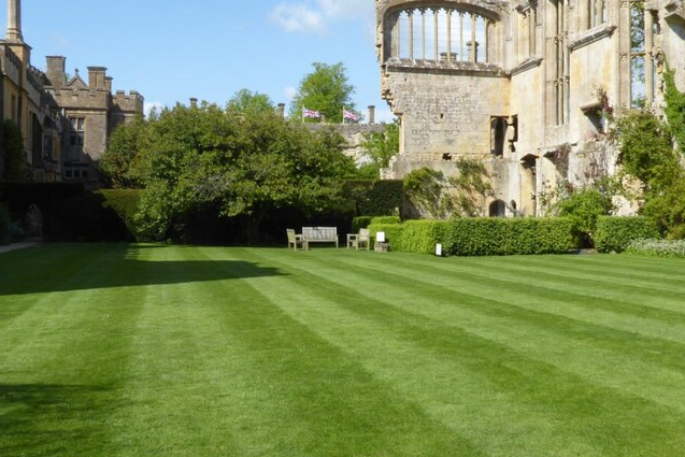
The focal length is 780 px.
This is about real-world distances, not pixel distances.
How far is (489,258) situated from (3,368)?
15.6 meters

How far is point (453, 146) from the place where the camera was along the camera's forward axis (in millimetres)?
37570

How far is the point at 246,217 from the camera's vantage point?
31.6m

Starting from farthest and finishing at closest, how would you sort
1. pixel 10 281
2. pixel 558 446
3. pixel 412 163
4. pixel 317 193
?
pixel 412 163 → pixel 317 193 → pixel 10 281 → pixel 558 446

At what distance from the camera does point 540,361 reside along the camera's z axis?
637 centimetres

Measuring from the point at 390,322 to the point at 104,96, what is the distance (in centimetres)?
5072

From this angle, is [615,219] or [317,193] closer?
[615,219]

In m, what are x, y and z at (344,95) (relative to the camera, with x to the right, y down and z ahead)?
(0.25, -13.56, 79.10)

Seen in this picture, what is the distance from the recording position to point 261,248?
27822 mm

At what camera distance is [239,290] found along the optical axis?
11719 mm

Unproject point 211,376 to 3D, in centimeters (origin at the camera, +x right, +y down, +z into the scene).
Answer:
(-100, 113, 603)

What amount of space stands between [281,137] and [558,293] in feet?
68.5

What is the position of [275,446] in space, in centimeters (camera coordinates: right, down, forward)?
(-37, 122, 440)

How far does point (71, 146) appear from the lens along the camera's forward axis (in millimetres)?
55114

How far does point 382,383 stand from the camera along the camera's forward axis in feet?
18.8

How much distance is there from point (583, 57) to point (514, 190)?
788cm

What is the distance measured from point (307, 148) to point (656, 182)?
13081 millimetres

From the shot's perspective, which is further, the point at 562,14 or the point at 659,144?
the point at 562,14

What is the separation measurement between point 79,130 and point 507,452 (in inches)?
2184

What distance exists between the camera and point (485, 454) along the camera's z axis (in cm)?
423

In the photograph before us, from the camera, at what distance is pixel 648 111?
25.8 metres

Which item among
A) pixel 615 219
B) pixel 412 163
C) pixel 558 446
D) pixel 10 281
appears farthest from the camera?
pixel 412 163
